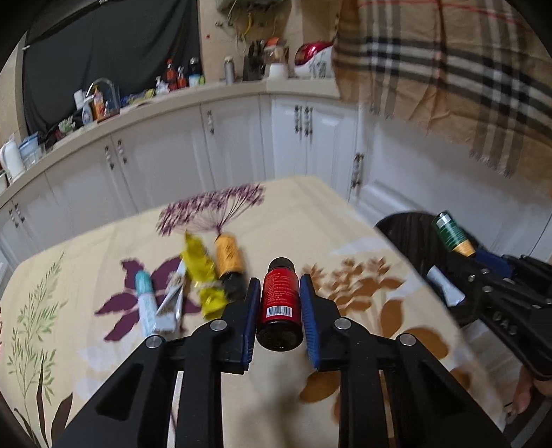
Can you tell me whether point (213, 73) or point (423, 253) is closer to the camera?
Out of point (213, 73) and point (423, 253), closest to the camera is point (423, 253).
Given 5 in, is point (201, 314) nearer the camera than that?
no
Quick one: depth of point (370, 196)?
The image puts point (370, 196) at a depth of 25.5 in.
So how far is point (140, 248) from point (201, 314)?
Measured point to point, point (140, 248) and point (201, 314) are 5.7 in apart.
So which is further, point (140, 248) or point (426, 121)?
Looking at point (140, 248) and point (426, 121), the one further back is point (426, 121).
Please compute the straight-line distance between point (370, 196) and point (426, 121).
As the crow flies, point (370, 196) to point (426, 121) is 13.6 in.
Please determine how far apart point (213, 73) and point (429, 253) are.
Going straight from point (213, 73) to point (429, 253) covers 62.9 in.
